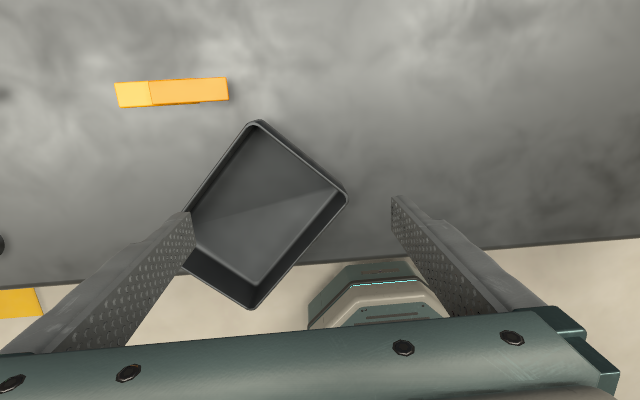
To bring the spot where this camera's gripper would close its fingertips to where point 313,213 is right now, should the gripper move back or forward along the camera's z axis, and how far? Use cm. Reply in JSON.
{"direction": "forward", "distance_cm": 11.7}

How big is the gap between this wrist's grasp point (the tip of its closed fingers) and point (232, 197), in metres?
0.13

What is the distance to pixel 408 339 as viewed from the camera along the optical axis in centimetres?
7.1

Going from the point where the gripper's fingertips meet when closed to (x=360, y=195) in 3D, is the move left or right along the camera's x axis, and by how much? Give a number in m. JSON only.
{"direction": "right", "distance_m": 0.059}

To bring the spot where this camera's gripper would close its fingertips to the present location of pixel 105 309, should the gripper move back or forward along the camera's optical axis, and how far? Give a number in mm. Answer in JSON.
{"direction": "back", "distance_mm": 94}

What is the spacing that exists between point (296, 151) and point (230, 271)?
0.15m

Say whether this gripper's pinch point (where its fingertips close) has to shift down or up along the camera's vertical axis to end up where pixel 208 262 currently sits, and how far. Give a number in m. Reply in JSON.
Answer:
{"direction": "down", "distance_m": 0.050}

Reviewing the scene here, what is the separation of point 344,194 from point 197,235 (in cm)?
16.0

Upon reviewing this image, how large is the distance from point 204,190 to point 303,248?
0.11 meters

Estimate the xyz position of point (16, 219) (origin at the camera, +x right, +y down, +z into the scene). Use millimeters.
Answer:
(-301, 19, 312)

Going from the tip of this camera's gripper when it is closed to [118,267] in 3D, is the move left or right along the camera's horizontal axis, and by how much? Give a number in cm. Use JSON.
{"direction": "left", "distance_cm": 6.8}

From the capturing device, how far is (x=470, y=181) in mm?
328

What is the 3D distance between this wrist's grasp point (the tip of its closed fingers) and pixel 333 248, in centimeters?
14.3

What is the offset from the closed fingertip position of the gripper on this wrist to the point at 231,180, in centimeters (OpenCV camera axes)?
(-6.9, -3.3, 10.2)

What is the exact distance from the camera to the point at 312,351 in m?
0.07

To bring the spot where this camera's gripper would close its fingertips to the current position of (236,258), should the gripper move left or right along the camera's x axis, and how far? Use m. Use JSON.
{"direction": "left", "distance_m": 0.071}

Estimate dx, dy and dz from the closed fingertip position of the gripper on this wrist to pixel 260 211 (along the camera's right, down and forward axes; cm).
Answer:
(-4.3, -0.2, 11.3)

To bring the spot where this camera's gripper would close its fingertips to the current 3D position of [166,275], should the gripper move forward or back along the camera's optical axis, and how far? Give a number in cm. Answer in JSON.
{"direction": "back", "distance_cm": 4.5}

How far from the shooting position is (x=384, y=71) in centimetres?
29.2

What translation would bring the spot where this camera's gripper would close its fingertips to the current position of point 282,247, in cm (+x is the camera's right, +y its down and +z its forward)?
(-2.2, 3.6, 12.6)
